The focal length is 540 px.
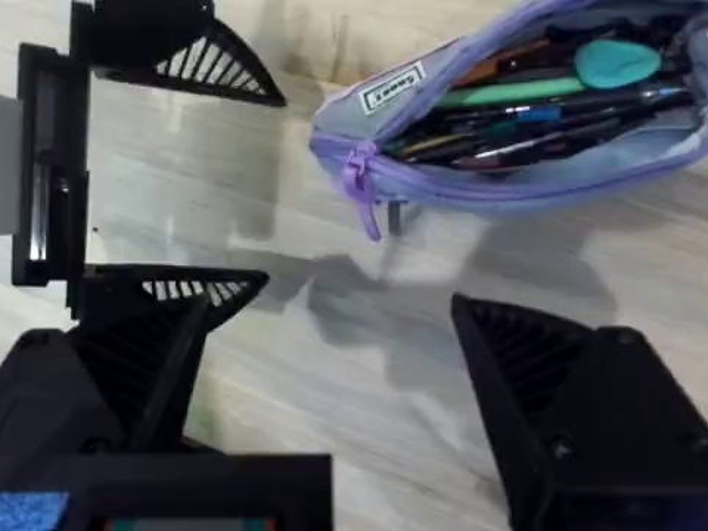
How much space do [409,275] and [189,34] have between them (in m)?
0.204

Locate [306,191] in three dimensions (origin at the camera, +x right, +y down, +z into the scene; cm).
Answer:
(-3.4, -5.3, 38.1)

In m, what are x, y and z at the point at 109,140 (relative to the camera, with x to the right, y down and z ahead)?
(-0.193, -0.098, 0.414)

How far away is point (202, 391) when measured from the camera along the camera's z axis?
1.367ft

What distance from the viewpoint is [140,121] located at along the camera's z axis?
0.405m

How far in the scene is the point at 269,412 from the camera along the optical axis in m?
0.405

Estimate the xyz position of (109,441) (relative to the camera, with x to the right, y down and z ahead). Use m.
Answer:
(-0.050, 0.036, 0.108)

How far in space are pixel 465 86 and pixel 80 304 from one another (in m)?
0.241

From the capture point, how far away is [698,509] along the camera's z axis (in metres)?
0.105

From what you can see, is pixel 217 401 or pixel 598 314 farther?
pixel 217 401

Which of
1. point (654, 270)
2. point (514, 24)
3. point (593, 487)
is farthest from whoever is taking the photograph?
point (654, 270)

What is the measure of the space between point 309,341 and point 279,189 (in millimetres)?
112

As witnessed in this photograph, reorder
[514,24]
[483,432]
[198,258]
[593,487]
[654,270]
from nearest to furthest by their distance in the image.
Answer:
[593,487] → [514,24] → [654,270] → [483,432] → [198,258]

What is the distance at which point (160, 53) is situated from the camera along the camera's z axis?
23.8 cm

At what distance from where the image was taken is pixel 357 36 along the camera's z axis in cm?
36.1

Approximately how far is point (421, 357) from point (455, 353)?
2.3 cm

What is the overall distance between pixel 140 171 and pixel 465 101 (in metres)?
0.249

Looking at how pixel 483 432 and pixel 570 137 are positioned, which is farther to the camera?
pixel 483 432

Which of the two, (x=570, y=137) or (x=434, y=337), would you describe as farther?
(x=434, y=337)

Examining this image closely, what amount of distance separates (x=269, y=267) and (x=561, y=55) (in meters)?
0.232

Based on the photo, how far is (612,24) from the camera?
0.302 m

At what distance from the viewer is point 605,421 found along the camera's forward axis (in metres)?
0.118

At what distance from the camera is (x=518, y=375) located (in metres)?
0.138
